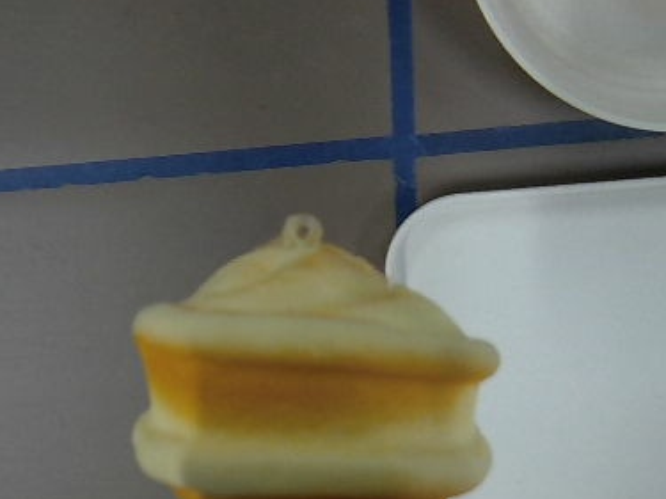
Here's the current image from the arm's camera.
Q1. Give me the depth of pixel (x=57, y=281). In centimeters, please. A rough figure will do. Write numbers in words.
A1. thirty-eight centimetres

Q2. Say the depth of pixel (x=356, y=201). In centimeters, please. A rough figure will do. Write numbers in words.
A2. thirty-eight centimetres

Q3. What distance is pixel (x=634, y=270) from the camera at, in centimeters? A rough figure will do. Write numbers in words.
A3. forty centimetres

